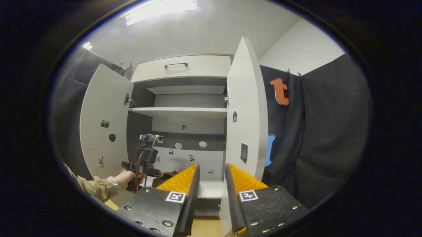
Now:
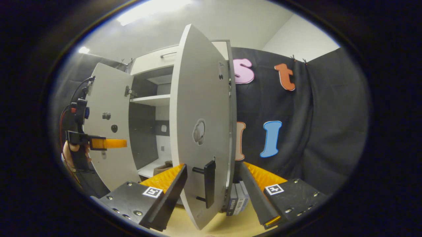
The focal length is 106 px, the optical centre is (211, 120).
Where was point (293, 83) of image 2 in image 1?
[287, 97]
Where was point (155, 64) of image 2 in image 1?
[158, 73]
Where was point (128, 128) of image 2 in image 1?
[126, 137]
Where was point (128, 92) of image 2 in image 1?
[128, 101]
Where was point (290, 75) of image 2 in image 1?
[284, 89]
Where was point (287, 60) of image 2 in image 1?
[282, 74]
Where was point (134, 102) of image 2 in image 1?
[133, 111]
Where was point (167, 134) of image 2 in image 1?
[163, 145]
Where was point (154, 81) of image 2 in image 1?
[153, 90]
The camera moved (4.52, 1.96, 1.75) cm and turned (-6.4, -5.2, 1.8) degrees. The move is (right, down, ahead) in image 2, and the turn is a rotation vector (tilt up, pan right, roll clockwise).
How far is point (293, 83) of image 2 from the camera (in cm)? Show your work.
Same point in image 1: (287, 97)
Lens distortion: too large to triangulate
Depth by eye ~ 56.3 cm
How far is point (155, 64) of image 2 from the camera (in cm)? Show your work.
Same point in image 1: (158, 73)
Lens distortion: too large to triangulate
Depth by eye ~ 40.1 cm
